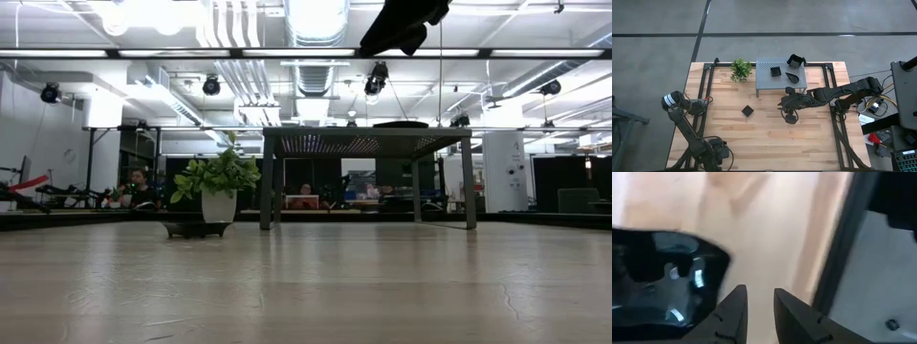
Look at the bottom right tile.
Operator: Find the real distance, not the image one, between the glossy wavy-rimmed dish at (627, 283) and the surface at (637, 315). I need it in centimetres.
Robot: 2.7 cm
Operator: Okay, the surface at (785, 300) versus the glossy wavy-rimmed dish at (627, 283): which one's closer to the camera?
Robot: The surface at (785, 300)
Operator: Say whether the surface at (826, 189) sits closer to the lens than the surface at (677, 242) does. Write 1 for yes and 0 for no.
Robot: 0
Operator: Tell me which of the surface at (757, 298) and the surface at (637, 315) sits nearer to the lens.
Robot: The surface at (637, 315)
